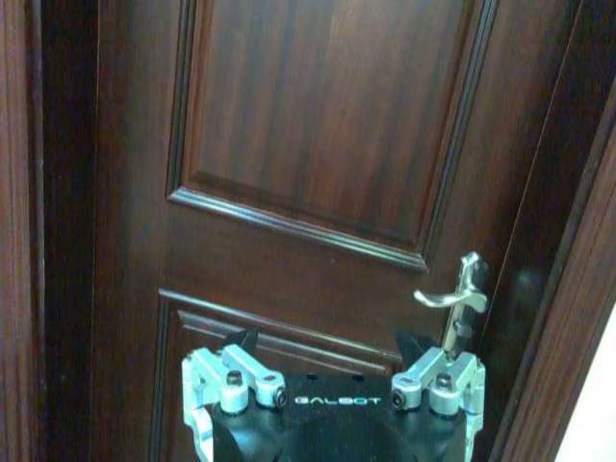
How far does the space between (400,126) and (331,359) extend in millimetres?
325

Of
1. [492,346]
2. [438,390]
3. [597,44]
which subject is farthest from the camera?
[492,346]

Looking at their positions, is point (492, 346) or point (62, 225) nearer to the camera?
point (62, 225)

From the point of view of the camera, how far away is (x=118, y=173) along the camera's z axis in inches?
20.40

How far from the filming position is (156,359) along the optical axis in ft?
1.914

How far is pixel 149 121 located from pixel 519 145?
586 millimetres

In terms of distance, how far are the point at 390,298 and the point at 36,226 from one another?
0.537 meters

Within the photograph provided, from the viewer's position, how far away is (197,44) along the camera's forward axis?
1.583 feet

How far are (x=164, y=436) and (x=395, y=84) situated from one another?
64.7 cm

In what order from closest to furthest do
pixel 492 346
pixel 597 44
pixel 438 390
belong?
pixel 438 390 → pixel 597 44 → pixel 492 346

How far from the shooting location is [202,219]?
53.1cm

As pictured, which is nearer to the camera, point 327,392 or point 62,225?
point 327,392

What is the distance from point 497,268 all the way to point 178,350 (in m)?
0.572

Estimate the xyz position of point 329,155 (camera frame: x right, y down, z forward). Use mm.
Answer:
(29, -94, 509)

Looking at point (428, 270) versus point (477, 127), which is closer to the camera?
point (477, 127)

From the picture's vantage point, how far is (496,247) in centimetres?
52.0

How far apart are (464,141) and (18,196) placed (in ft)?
2.103

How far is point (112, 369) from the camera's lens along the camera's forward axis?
0.589 meters

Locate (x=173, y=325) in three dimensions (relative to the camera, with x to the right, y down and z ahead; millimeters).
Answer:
(-250, 127, 569)

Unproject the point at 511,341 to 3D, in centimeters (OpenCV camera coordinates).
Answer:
(30.9, 12.6, 48.2)

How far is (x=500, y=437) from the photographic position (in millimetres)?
480

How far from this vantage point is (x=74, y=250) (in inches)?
19.65

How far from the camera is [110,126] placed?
0.503m
